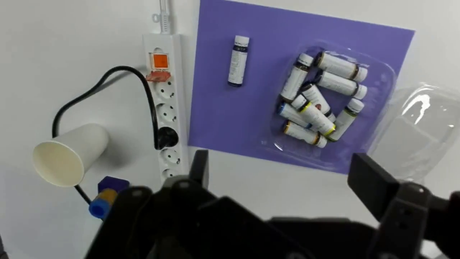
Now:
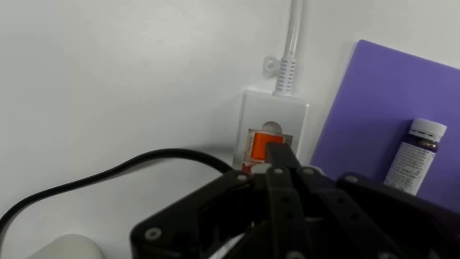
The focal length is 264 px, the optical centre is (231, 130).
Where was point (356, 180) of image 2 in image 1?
on the gripper
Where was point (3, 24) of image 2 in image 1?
[27, 17]
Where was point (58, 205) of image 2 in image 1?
[79, 109]
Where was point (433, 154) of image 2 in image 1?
[244, 53]
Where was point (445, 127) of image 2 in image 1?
[248, 38]
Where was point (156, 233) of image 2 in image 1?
on the gripper
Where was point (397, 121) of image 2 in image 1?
[231, 38]
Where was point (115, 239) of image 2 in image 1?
[110, 123]
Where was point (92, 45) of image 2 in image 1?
[72, 21]
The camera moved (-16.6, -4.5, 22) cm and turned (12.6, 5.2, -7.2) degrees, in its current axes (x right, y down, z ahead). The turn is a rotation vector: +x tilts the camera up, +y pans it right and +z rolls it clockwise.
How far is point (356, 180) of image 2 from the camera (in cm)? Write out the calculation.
In image 1: it moves with the camera, so can't triangulate
Estimated depth ~ 11.9 cm
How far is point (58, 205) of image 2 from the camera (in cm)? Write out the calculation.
In image 1: (79, 109)
Lens distortion: small
Without the rotation = (79, 109) rotated by (-12.6, -5.2, 7.2) degrees = (46, 146)
Shift in y = 146 - 205 = -59 px
Pixels from centre = 146 - 130 = 16 px
Depth = (focal length * move down - pixels from centre * move ahead) / shift = (264 * (-4.5) - 16 * 22) / (-59) = (-1188 - 352) / (-59) = -1540 / (-59) = 26.1 cm
